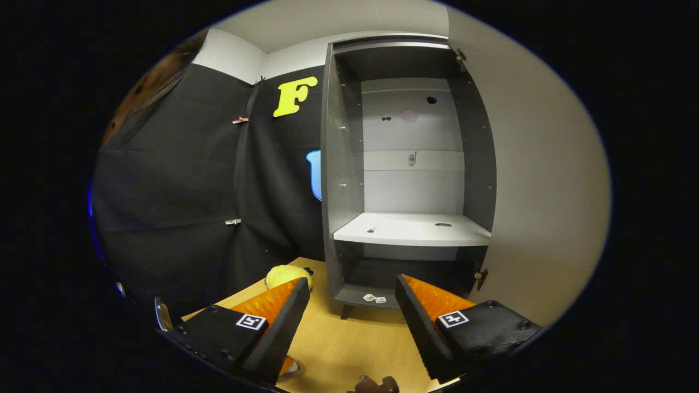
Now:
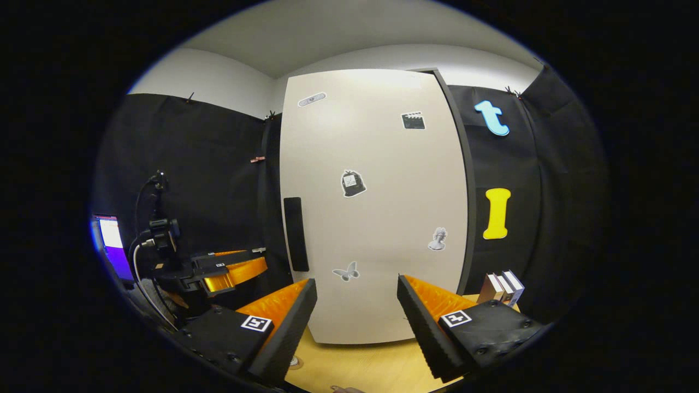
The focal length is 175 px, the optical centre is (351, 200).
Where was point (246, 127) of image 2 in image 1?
[233, 90]
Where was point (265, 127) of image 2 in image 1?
[252, 91]
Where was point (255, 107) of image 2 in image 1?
[246, 72]
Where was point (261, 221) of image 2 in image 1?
[238, 189]
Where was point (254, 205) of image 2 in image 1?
[232, 170]
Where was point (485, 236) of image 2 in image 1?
hidden
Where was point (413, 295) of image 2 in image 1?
on the gripper
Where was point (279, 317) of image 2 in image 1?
on the gripper
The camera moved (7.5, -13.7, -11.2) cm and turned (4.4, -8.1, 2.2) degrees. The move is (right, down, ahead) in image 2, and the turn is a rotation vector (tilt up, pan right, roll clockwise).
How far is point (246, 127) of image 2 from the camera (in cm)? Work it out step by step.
Match in image 1: (233, 90)
Lens distortion: too large to triangulate
Depth by eye ≈ 98.2 cm
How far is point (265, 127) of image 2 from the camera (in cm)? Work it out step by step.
Match in image 1: (252, 91)
Lens distortion: too large to triangulate
Depth by eye ≈ 112.4 cm
